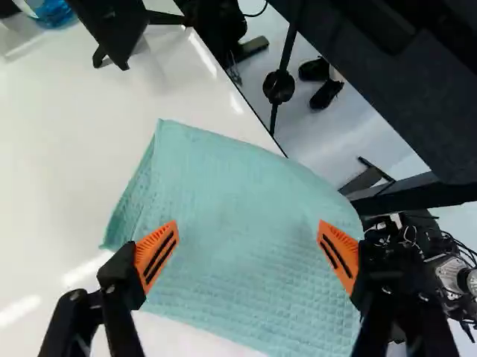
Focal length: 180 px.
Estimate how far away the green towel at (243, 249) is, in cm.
18.5
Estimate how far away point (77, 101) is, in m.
0.237
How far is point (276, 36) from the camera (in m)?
1.242
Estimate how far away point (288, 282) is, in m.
0.181
